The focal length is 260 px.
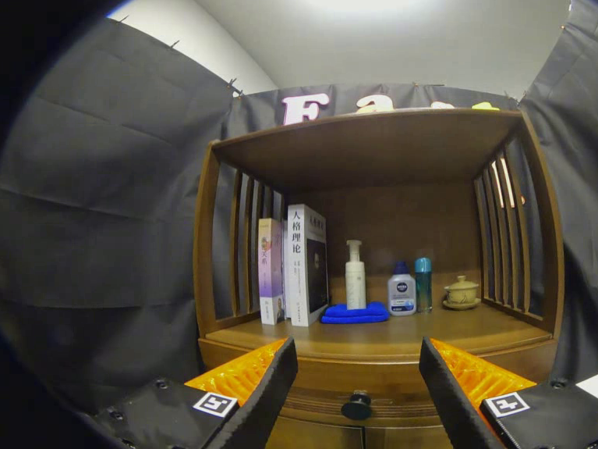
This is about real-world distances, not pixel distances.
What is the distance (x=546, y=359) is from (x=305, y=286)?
43.6 cm

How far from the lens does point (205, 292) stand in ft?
1.339

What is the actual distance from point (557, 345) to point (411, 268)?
430mm

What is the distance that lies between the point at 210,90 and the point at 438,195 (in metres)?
1.572

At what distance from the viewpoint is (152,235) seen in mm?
880

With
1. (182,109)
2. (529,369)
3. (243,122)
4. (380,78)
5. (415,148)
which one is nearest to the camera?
(529,369)

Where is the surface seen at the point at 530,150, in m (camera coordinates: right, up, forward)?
(0.335, 0.143, 0.252)

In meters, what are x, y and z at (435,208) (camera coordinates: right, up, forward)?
(0.351, 0.054, 0.597)

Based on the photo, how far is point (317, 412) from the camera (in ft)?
0.891

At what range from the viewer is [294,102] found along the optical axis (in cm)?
163.1

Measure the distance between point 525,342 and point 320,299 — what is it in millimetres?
415

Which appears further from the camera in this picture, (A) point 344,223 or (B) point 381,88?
(B) point 381,88

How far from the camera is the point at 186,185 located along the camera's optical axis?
42.59 inches

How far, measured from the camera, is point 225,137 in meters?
1.399

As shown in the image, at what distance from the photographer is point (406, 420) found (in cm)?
21.9

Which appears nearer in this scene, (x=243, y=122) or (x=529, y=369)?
(x=529, y=369)

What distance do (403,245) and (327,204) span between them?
24.4cm

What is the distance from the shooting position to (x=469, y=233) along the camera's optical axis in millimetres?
547

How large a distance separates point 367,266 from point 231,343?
0.409 metres

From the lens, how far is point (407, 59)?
1923 millimetres

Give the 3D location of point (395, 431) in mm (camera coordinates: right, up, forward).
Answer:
(103, -320, 215)

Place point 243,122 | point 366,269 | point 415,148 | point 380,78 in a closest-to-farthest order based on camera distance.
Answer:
point 415,148 < point 366,269 < point 243,122 < point 380,78

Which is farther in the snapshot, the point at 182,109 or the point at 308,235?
the point at 182,109
